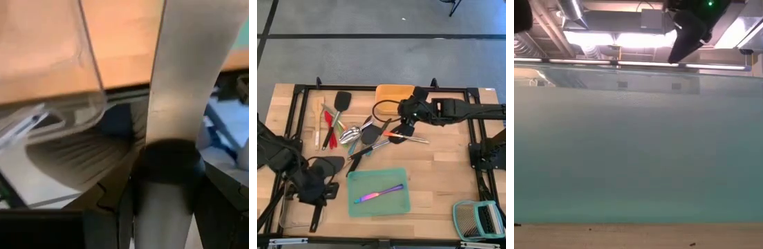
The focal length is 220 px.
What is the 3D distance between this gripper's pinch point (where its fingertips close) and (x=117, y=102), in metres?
0.248

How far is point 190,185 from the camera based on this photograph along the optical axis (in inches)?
3.17

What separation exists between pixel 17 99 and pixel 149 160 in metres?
0.279

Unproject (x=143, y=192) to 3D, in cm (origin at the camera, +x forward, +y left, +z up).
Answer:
(8.5, -0.7, -2.6)

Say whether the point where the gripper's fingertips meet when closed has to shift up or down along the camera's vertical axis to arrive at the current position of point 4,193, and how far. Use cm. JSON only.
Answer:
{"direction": "down", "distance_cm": 10.9}

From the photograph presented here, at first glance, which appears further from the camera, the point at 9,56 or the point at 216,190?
the point at 9,56

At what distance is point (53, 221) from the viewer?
3.6 cm

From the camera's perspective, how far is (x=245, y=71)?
1.175ft

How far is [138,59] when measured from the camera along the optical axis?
307 mm

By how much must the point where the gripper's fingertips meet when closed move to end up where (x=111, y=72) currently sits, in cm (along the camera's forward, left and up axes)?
(20.6, 3.5, 9.3)

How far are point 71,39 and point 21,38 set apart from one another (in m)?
0.053

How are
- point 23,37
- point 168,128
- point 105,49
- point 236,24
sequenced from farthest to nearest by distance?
1. point 105,49
2. point 23,37
3. point 168,128
4. point 236,24

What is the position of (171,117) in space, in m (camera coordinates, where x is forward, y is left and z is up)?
(0.084, -0.018, 0.003)

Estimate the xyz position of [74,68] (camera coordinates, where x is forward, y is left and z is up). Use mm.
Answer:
(298, 65, 72)

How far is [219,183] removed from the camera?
0.073 m

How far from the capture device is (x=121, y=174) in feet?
0.269

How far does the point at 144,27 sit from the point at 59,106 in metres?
0.162

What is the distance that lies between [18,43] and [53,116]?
11.2 cm

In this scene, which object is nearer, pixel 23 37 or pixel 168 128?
pixel 168 128

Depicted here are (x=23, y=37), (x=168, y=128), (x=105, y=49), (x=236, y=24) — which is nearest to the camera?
(x=236, y=24)

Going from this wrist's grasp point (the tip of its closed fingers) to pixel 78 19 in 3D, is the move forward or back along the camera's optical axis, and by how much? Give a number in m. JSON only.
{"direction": "forward", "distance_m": 0.147}

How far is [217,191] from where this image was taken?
6.8cm

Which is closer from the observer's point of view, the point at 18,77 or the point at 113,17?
the point at 113,17

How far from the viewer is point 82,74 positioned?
1.006ft

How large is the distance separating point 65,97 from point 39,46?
0.270 feet

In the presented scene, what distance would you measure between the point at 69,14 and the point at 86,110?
0.454 feet

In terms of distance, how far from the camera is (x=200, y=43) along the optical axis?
2.71 inches
